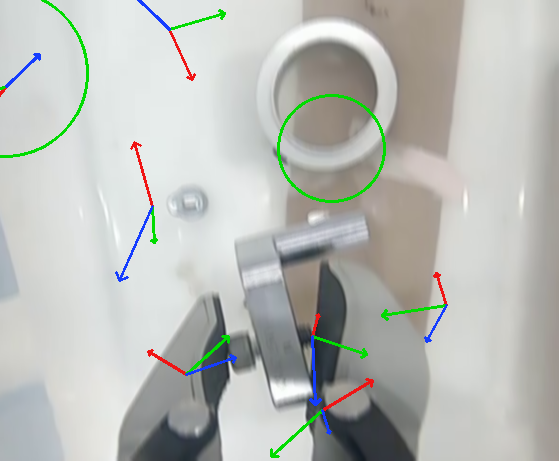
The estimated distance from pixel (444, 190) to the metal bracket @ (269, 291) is 100 mm.
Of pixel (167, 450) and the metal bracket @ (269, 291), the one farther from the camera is the metal bracket @ (269, 291).
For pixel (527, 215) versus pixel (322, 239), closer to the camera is pixel (322, 239).
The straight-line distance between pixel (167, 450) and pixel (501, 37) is 178 mm.
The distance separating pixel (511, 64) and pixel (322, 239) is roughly 112 mm.
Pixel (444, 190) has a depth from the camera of 183 mm.
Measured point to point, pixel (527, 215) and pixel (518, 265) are 19 mm apart.
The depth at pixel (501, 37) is 176 mm.
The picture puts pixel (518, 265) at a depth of 183 mm.
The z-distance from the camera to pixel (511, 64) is 177 mm.
